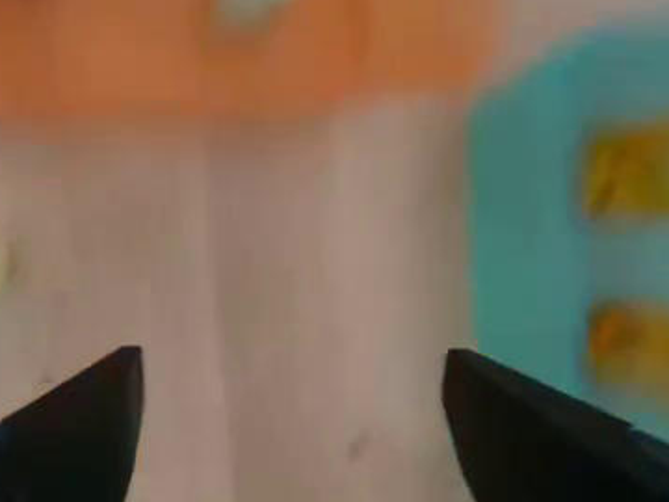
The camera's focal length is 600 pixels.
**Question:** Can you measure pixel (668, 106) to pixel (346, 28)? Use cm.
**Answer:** roughly 14.2 cm

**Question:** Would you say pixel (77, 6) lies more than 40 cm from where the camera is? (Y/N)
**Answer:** N

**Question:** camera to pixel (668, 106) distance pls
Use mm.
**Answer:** roughly 275 mm

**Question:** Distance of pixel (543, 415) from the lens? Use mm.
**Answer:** roughly 80 mm

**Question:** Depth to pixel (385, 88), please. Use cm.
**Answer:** roughly 23.8 cm

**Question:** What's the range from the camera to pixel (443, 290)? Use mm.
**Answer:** roughly 251 mm

